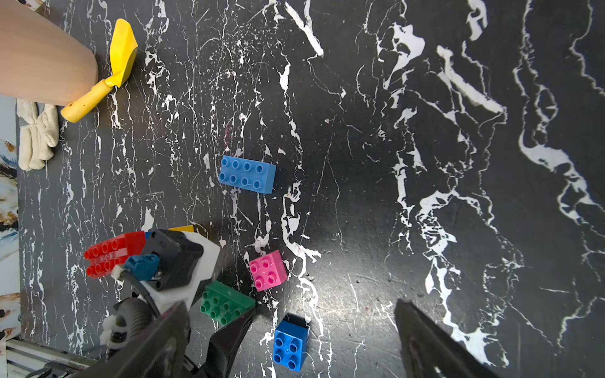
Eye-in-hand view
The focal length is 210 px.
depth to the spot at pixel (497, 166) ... 17.1 cm
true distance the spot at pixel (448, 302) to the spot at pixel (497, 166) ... 11.4 cm
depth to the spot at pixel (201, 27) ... 29.4 cm
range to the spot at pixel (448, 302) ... 18.2 cm
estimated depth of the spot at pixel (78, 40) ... 41.7 cm
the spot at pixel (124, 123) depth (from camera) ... 35.6 cm
